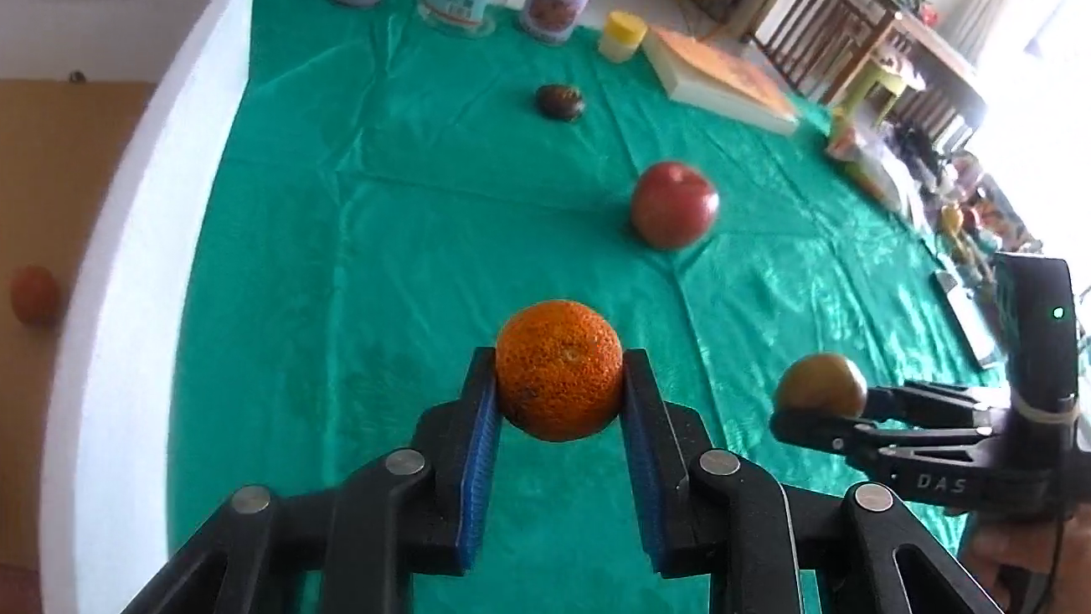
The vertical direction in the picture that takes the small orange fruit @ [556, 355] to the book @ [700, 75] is up.
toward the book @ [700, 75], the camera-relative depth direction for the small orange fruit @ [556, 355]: farther
